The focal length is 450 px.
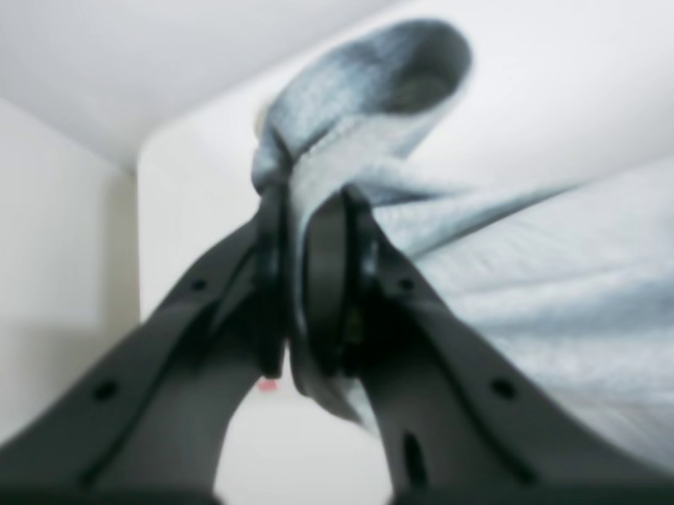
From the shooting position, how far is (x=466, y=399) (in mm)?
63

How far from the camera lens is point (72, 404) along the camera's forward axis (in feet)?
0.193

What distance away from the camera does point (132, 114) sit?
0.635 m

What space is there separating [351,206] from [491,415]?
0.188 feet

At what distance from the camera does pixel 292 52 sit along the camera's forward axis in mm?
584

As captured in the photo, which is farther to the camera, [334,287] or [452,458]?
[334,287]

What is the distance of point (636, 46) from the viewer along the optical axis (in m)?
0.418

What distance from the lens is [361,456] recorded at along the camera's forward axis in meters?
0.410

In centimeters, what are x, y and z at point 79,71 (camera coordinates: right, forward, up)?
(-33.9, 56.6, 23.9)

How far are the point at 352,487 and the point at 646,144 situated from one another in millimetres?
386

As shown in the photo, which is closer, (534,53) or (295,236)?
(295,236)

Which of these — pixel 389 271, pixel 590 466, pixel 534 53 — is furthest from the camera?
pixel 534 53

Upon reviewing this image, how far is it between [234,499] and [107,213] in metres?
0.474

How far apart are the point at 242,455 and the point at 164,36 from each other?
1.616 feet

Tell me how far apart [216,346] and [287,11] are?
0.548 meters

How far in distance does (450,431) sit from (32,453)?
0.054 metres

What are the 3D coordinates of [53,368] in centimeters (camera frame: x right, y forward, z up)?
(-36.9, 56.8, -15.1)

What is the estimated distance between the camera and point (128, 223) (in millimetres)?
719

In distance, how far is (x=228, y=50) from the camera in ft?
1.853

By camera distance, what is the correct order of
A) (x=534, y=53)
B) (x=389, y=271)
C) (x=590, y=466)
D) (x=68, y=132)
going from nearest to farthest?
(x=590, y=466) → (x=389, y=271) → (x=534, y=53) → (x=68, y=132)

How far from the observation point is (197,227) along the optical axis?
0.565 meters

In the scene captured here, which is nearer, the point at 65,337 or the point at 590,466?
the point at 590,466

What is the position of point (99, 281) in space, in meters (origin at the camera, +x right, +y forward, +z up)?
(-0.353, 0.650, -0.044)
